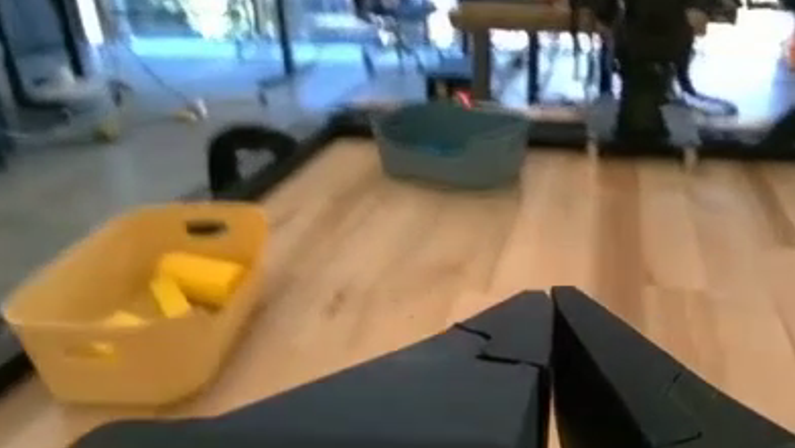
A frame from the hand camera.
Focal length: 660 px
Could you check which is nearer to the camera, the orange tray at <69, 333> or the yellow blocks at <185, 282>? orange tray
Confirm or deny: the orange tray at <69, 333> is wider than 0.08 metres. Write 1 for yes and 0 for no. 1
